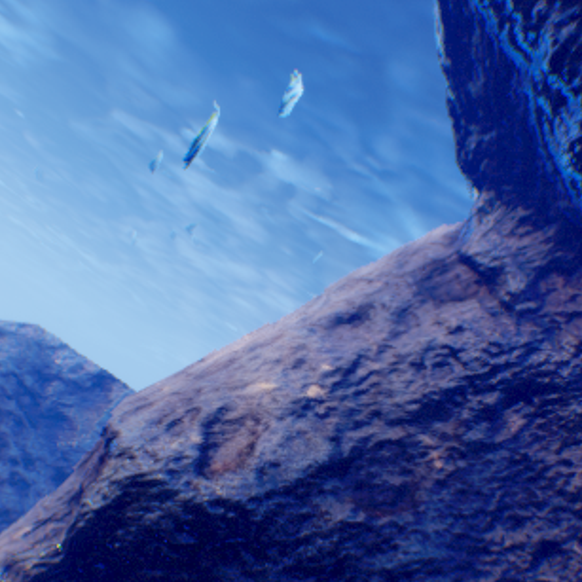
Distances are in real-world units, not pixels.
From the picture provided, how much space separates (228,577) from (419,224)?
13414 mm

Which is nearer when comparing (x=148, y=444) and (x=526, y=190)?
(x=148, y=444)

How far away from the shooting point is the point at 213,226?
23.3 m

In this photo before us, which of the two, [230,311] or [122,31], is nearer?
[122,31]

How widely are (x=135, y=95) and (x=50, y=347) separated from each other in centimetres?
1073

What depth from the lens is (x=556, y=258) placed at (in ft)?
15.0

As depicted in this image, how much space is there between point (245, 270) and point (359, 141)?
1265 cm

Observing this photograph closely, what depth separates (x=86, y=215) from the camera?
30.5 meters

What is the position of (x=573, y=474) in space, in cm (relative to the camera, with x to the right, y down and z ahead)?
(184, 121, 386)

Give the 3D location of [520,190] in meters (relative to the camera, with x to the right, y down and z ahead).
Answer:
(1.78, -0.74, 4.98)

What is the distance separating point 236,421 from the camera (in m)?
3.97

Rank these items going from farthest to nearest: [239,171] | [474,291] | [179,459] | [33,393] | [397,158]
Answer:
[239,171]
[397,158]
[33,393]
[474,291]
[179,459]

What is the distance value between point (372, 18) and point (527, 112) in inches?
284

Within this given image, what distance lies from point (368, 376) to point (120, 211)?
24.6m

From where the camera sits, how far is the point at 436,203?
581 inches

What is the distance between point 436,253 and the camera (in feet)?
17.7

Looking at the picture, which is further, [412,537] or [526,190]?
[526,190]

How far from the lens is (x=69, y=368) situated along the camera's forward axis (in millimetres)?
8301

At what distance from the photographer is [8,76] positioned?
20335 millimetres

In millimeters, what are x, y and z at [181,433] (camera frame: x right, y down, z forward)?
(-734, 960, 3916)

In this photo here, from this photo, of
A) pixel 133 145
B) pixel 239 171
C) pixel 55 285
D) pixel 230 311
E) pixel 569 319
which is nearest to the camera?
pixel 569 319

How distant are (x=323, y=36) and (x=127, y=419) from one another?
9.48m

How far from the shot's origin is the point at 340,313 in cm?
507
